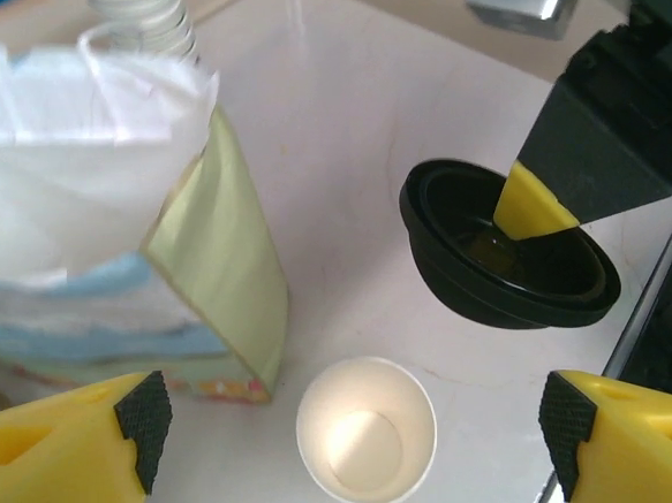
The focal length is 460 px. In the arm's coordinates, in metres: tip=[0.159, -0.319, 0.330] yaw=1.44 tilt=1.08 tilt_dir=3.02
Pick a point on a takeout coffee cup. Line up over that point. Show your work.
Takeout coffee cup: pixel (367, 425)
Going straight down, the gripper lands: below the image
Offset right in the image ≈ 0.006 m
Offset up in the image ≈ 0.061 m
Image right, in the arm's axes = (cos(yaw), sin(yaw)) = (cos(1.44), sin(1.44)) = (0.130, 0.991)
Image up, in the arm's axes = (-sin(yaw), cos(yaw)) = (-0.991, 0.130)
Move = offset right × image right + offset up × image up = 0.006 × (0.130, 0.991) + 0.061 × (-0.991, 0.130) = (-0.060, 0.014) m
Target = tip + move = (0.159, -0.319) + (-0.060, 0.014) = (0.099, -0.305) m
Distance to move = √((-0.060)² + 0.014²) = 0.062 m
Lined up already (within 0.02 m)? 0.062 ≥ 0.02, so no
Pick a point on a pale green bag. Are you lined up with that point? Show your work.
Pale green bag: pixel (235, 250)
Going straight down, the gripper lands: below the image
Offset right in the image ≈ -0.069 m
Offset up in the image ≈ 0.117 m
Image right, in the arm's axes = (cos(yaw), sin(yaw)) = (cos(1.44), sin(1.44)) = (0.130, 0.991)
Image up, in the arm's axes = (-sin(yaw), cos(yaw)) = (-0.991, 0.130)
Move = offset right × image right + offset up × image up = -0.069 × (0.130, 0.991) + 0.117 × (-0.991, 0.130) = (-0.125, -0.053) m
Target = tip + move = (0.159, -0.319) + (-0.125, -0.053) = (0.034, -0.372) m
Distance to move = √((-0.125)² + (-0.053)²) = 0.136 m
Lined up (within 0.02 m)? 0.136 ≥ 0.02, so no
